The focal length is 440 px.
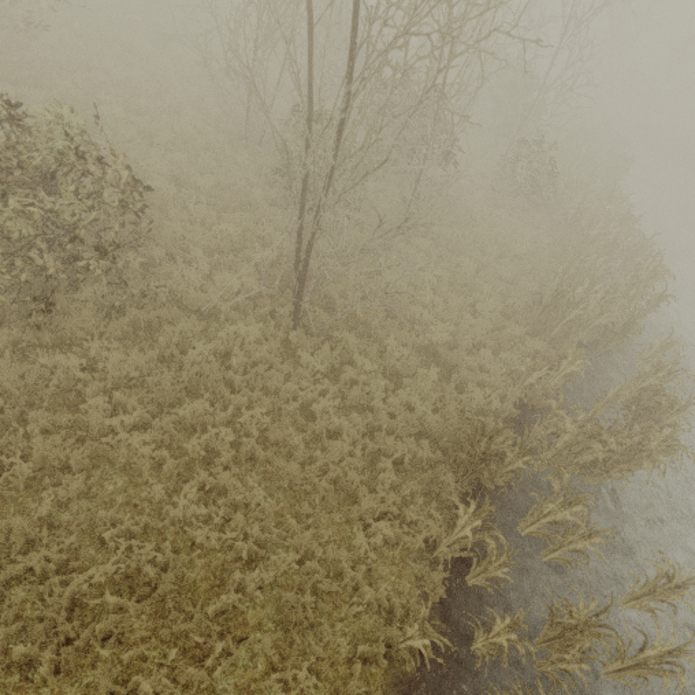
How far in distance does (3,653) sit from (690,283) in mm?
23914

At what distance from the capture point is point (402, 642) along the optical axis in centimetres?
562

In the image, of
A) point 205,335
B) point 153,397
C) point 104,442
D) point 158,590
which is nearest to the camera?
point 158,590

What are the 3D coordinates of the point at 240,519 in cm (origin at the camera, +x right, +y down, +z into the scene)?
(-142, 230, 597)

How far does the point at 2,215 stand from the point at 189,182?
591 cm

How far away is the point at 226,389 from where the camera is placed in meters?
7.51

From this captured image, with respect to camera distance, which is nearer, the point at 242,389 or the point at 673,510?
the point at 242,389

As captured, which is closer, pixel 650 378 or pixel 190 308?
pixel 190 308

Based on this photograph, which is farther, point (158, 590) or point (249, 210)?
point (249, 210)

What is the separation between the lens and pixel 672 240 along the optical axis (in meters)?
22.0

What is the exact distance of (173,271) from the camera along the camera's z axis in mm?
9229

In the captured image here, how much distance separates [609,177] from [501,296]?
13846 mm

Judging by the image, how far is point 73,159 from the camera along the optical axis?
246 inches

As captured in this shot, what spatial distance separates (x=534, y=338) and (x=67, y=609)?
10234 millimetres

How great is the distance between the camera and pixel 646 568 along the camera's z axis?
25.7 ft

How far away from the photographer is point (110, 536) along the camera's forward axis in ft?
18.9

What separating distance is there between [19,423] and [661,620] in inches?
422

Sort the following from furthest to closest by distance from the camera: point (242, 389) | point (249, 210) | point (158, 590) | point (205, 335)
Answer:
1. point (249, 210)
2. point (205, 335)
3. point (242, 389)
4. point (158, 590)

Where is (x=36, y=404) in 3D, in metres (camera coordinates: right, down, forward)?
(-4.66, 0.85, 6.87)

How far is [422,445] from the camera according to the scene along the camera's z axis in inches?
312

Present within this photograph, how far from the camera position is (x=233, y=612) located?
5666mm

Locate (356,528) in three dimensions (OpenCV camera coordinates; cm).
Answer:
(14, 258, 625)

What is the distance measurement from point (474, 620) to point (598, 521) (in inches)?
142
